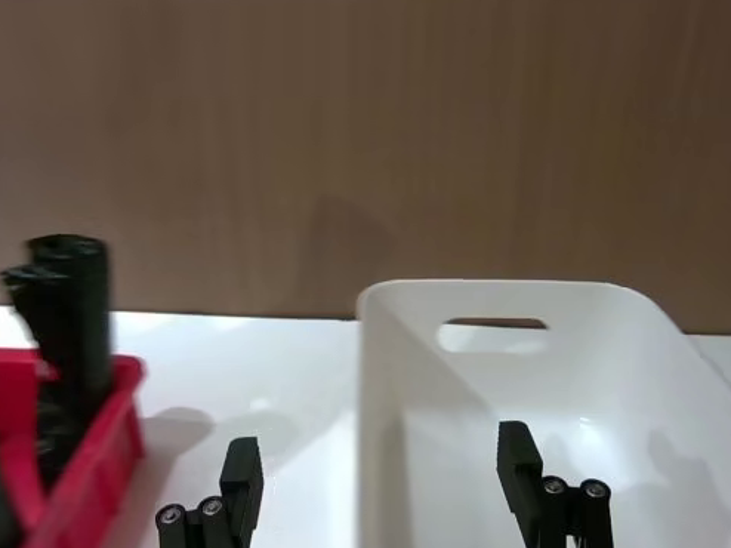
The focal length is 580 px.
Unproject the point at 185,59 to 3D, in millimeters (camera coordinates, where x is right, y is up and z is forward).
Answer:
(-142, 169, 455)

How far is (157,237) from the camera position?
1.760ft

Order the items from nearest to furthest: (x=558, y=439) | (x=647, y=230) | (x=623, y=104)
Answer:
(x=558, y=439)
(x=623, y=104)
(x=647, y=230)

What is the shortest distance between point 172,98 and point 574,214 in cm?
35.1

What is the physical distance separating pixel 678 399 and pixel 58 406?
0.368 metres

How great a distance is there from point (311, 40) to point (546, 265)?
28.1cm

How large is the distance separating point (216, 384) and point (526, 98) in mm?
340

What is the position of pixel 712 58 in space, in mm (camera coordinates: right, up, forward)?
(261, 162, 431)

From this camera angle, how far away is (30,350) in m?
0.397

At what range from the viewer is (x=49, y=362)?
33.7cm

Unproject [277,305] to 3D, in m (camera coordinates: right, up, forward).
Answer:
(-0.085, -0.031, 0.568)

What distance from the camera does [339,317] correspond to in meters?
0.570

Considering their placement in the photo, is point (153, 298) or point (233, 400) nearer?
point (233, 400)

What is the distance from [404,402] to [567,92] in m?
0.270

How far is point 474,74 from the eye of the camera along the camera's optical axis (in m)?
0.448

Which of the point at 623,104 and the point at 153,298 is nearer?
the point at 623,104

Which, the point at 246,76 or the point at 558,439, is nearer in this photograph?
the point at 558,439

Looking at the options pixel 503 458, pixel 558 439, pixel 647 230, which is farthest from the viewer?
pixel 647 230

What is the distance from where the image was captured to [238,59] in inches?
17.83

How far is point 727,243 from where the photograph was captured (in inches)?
19.93

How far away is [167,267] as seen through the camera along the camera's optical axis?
1.810ft

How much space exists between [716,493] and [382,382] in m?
0.207

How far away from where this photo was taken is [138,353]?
523 mm
